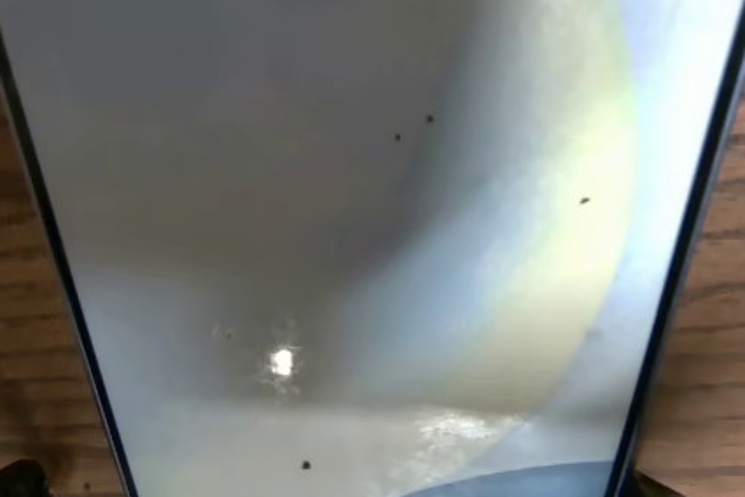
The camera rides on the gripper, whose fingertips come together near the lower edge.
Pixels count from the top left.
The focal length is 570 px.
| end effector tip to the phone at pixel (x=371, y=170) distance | 2 inches |
